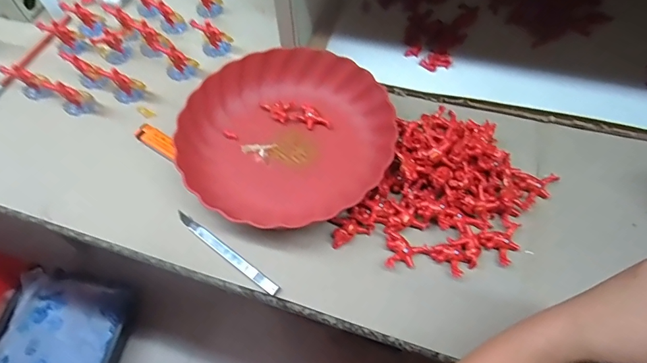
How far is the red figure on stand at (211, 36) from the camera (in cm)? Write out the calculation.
Edges: (189, 21), (230, 52)
Actual size ≈ 7.1 cm
Size in the image = √((230 − 189)² + (52 − 21)²) = 51 px
Focal length ≈ 420 px
Distance = focal length × actual size / size in the image = 420 × 7.1 / 51 = 58.5 cm
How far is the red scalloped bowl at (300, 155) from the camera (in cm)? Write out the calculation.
Edges: (173, 138), (397, 138)
Actual size ≈ 26.4 cm
Size in the image = 397 − 173 = 224 px
Distance = focal length × actual size / size in the image = 420 × 26.4 / 224 = 49.5 cm
